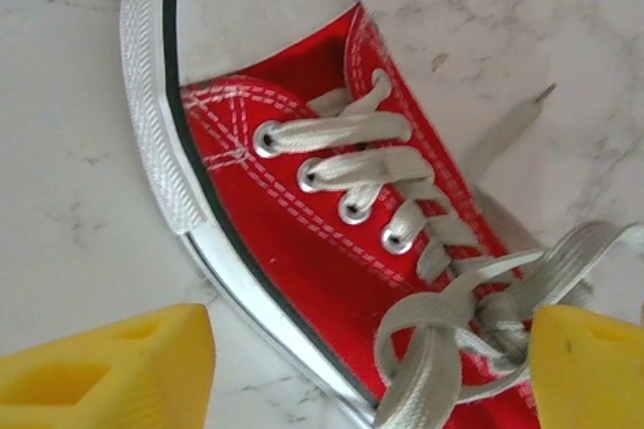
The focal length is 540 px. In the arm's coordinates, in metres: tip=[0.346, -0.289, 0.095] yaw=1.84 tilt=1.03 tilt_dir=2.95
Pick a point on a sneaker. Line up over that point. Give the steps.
Sneaker: pixel (302, 174)
Spot straight below the gripper: (205, 343)
Offset right in the picture ~ 0.010 m
Offset up in the picture ~ 0.046 m
Picture right, in the arm's axes = (cos(yaw), sin(yaw)) = (cos(1.84), sin(1.84)) = (-0.266, 0.964)
Picture up, in the arm's axes = (-sin(yaw), cos(yaw)) = (-0.964, -0.266)
Move = offset right * picture right + offset up * picture up = 0.010 * (-0.266, 0.964) + 0.046 * (-0.964, -0.266) = (-0.047, -0.003) m
New position = tip + move = (0.346, -0.289) + (-0.047, -0.003) = (0.299, -0.292) m
Distance to move = sqrt((-0.047)**2 + (-0.003)**2) = 0.047 m
Lined up before the move (within 0.02 m)? 0.047 >= 0.02, so no
